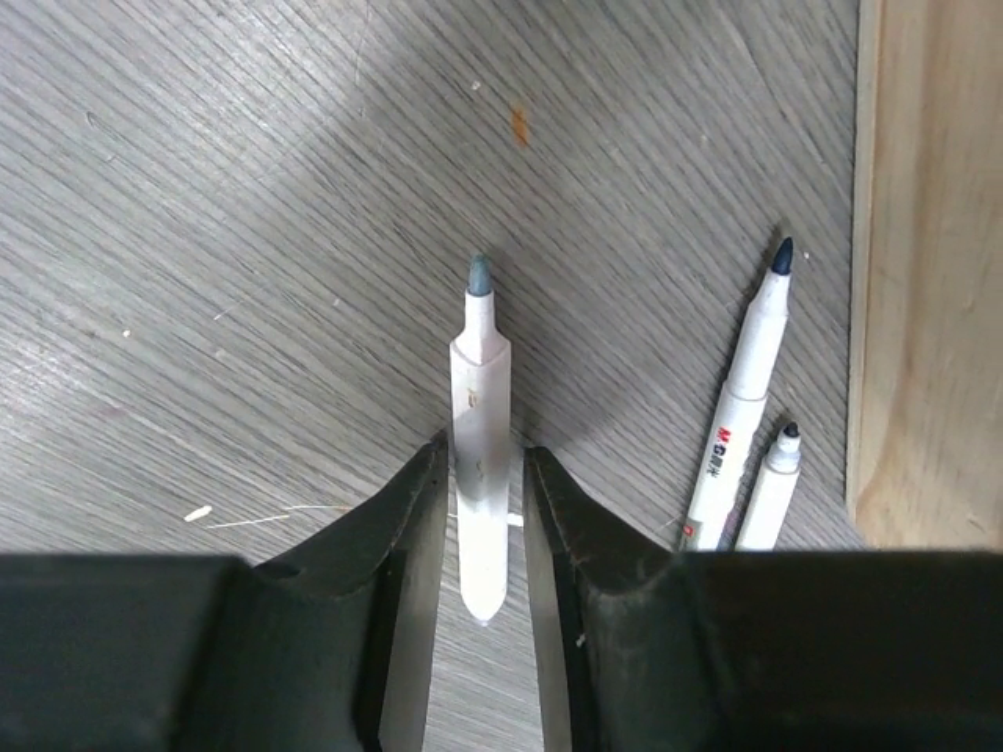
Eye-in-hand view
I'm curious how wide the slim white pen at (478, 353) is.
13 mm
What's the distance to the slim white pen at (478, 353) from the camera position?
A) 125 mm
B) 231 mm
A) 125 mm
